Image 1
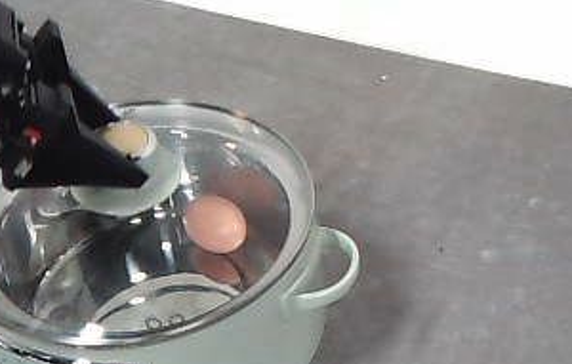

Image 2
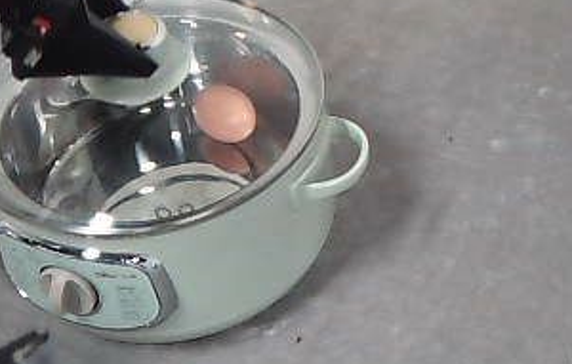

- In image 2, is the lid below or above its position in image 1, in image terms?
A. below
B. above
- B.
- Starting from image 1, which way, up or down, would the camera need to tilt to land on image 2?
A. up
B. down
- B.
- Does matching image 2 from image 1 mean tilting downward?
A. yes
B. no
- A.
